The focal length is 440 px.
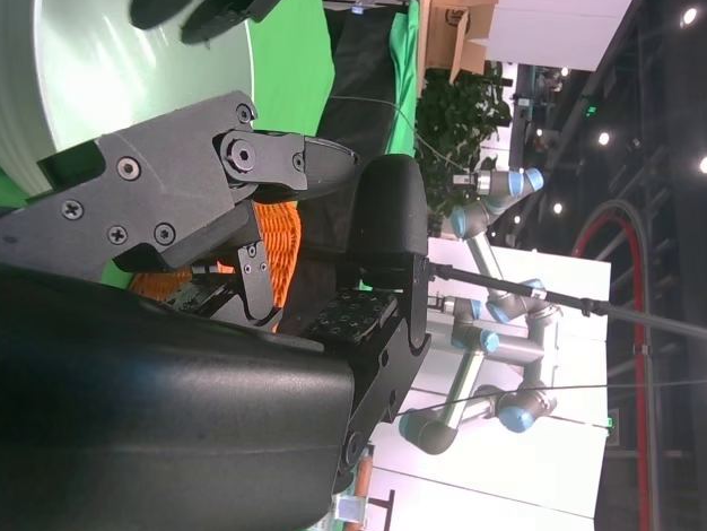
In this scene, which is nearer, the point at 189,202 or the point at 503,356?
the point at 189,202

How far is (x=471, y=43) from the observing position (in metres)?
2.230

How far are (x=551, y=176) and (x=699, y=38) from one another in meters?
1.838

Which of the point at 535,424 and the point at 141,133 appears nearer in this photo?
the point at 141,133

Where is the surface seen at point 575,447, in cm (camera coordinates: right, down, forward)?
(90.0, 74.0, 175.0)

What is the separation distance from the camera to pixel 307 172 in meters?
0.144

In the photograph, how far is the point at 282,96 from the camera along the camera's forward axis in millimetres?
635

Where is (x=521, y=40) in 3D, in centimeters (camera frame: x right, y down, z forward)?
(91.9, -123.4, 235.8)

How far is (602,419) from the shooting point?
1.759 m

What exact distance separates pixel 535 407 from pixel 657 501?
2.232 m

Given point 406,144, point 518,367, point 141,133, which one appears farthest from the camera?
point 518,367

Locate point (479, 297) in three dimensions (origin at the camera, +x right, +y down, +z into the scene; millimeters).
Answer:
(563, 143, 1949)

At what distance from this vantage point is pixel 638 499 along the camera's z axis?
3.131 m

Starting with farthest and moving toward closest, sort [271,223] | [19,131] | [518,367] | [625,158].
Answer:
[625,158] → [518,367] → [271,223] → [19,131]

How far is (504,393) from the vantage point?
1.652 metres

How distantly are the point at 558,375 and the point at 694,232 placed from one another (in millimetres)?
2160

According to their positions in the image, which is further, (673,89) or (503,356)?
(673,89)

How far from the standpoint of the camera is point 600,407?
1.774 meters

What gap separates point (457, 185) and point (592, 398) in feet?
3.759

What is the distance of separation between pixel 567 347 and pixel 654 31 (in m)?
3.675

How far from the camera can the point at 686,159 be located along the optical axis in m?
3.309

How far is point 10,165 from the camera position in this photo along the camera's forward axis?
0.219m

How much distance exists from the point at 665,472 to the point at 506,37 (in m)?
3.059
